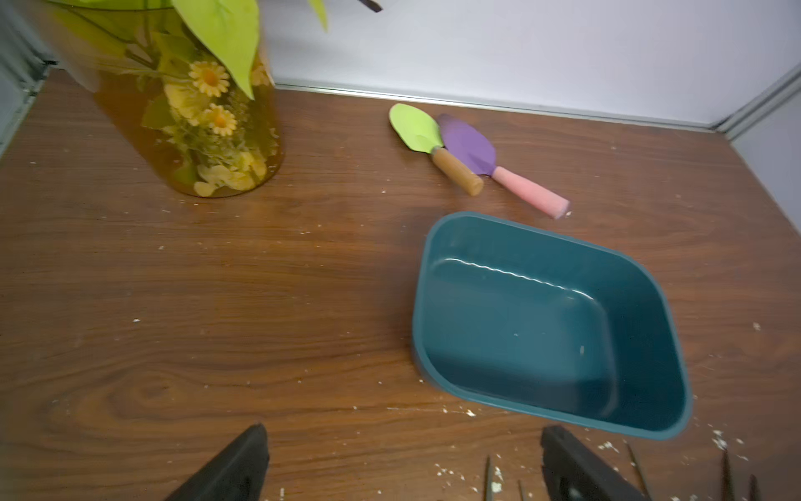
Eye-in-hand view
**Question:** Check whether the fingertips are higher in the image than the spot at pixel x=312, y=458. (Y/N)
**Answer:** Y.

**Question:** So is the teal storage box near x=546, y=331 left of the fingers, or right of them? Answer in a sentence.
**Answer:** Compared with the jaws, the teal storage box near x=546, y=331 is off to the right.

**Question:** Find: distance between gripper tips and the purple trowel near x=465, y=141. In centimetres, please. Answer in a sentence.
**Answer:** The distance from the fingertips to the purple trowel near x=465, y=141 is 40.0 centimeters.

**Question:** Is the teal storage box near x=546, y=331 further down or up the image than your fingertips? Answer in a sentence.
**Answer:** In the image, the teal storage box near x=546, y=331 appears further up.

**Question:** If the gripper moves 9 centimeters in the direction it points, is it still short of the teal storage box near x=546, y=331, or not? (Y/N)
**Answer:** Y

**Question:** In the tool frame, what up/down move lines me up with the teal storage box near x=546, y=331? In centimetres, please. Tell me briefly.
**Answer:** Shift 10.4 centimeters down.

